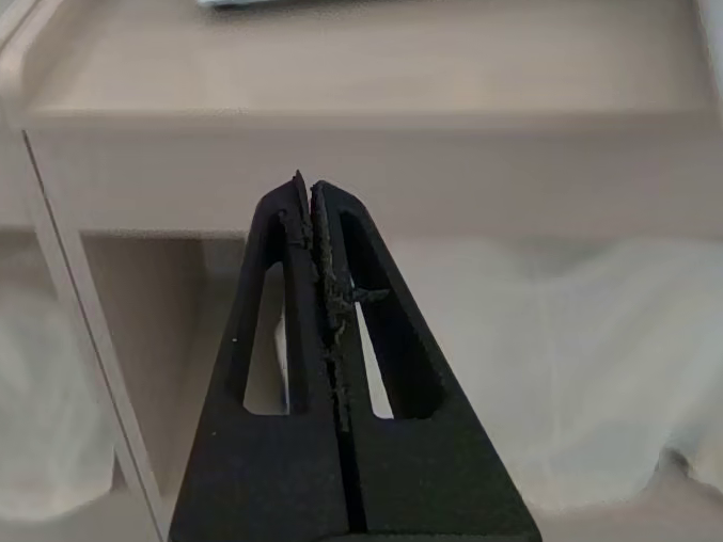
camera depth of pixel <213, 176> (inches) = 17
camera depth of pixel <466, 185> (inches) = 17
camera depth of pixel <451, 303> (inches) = 26
